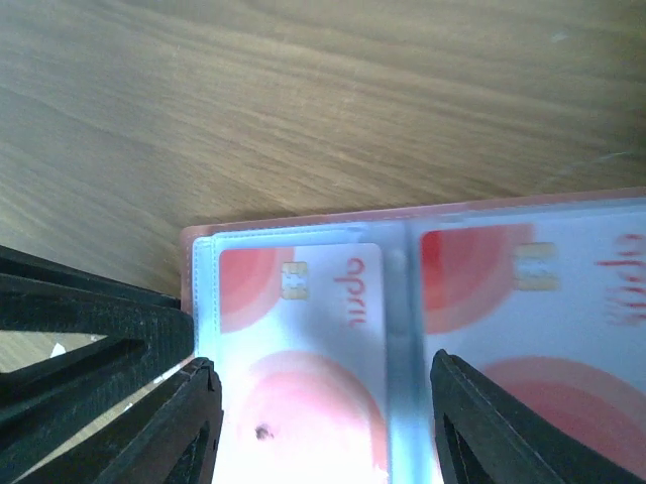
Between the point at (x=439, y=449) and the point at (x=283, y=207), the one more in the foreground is the point at (x=439, y=449).
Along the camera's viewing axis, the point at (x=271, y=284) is 121 mm out.
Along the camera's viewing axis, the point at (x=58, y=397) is 113 mm out.
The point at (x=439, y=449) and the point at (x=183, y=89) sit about 152 mm from each other.
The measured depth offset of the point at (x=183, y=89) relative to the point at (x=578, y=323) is 68 mm.
